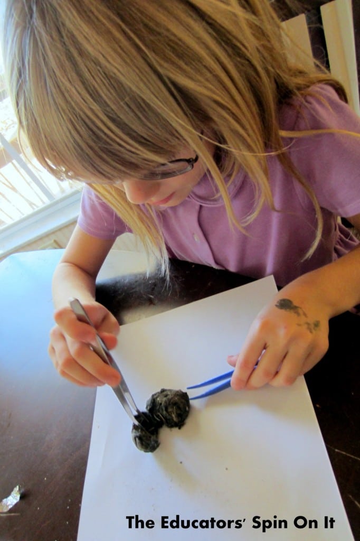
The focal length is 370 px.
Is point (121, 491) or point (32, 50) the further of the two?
point (121, 491)

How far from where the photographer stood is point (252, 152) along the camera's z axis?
0.44 m

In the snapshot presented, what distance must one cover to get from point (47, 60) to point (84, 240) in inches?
15.7

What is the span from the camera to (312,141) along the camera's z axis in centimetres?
48

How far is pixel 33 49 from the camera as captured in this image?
331 millimetres

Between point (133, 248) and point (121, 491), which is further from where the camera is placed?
point (133, 248)

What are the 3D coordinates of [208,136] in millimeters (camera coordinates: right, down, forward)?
(32, -151, 415)

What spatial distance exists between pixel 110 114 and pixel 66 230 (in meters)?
0.95

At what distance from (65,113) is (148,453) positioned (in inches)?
15.2

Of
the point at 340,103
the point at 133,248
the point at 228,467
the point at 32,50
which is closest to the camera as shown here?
the point at 32,50

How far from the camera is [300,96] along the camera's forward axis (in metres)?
0.48

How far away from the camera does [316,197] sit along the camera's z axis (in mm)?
527

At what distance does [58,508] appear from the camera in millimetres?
432

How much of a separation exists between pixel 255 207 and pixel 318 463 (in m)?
0.35

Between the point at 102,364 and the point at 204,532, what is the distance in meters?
0.21

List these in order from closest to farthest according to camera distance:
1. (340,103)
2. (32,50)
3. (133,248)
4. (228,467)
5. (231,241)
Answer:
(32,50), (228,467), (340,103), (231,241), (133,248)

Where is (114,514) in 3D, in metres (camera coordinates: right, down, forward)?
(-0.07, 0.27, 0.41)

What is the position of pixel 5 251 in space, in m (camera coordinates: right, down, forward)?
(-0.60, -0.06, 1.26)

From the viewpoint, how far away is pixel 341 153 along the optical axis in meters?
0.47

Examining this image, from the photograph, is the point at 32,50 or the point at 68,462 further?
the point at 68,462

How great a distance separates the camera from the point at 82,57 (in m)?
0.32

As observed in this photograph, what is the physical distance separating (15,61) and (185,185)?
0.25 metres

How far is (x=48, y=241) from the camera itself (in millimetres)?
1247
